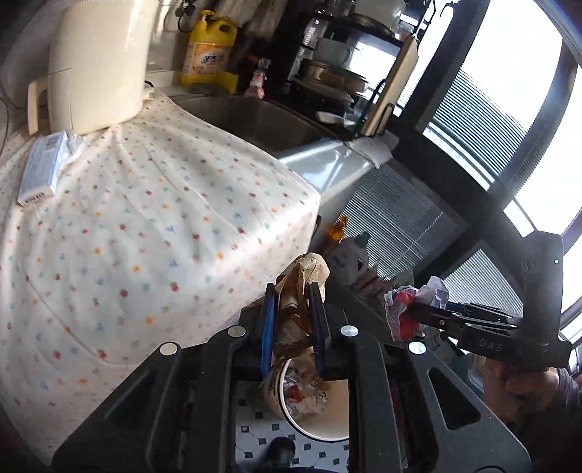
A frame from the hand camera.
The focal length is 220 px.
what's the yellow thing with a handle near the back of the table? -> a plastic jug
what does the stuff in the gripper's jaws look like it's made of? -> It looks like thin, shiny brown plastic or foil.
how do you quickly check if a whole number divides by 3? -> Add up its digits and see if that sum divides by 3.
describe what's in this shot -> A gripper holds a crumpled brown wrapper above an open white bin, beside a table with a patterned cover and a sink area behind it.
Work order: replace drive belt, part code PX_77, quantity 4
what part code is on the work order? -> PX_77
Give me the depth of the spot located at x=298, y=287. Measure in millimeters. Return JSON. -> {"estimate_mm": 117}
